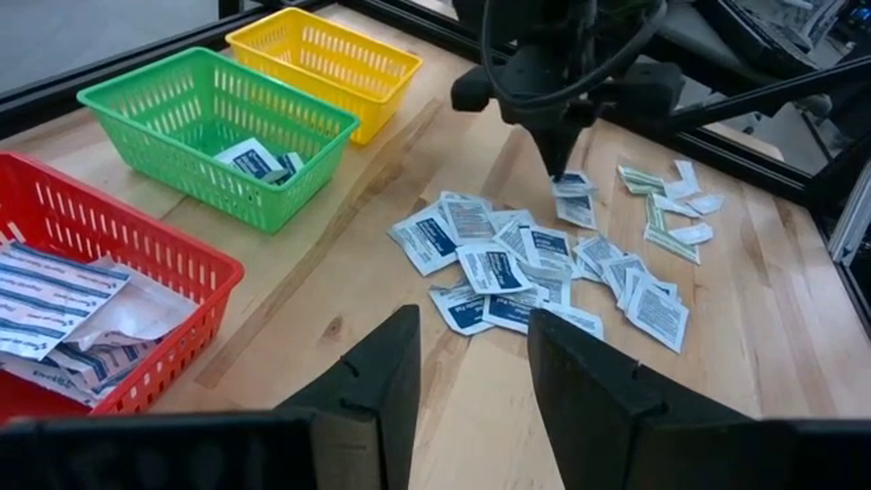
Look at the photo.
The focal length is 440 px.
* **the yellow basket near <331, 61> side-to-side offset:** left by 13cm
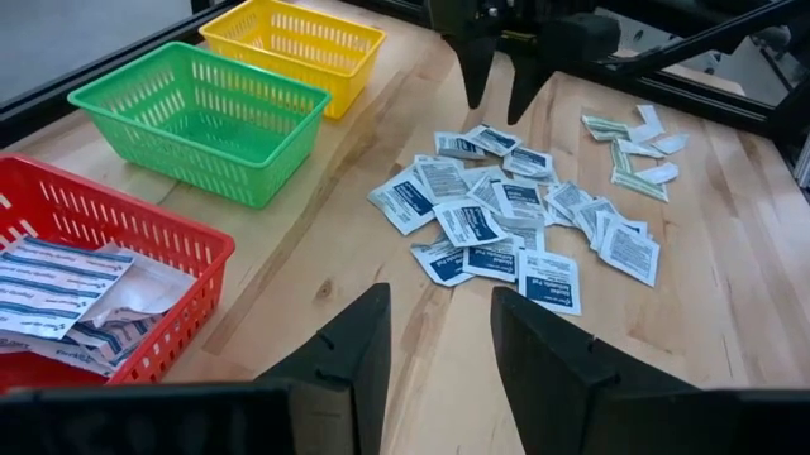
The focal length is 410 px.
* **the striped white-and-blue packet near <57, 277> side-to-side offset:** left by 20cm
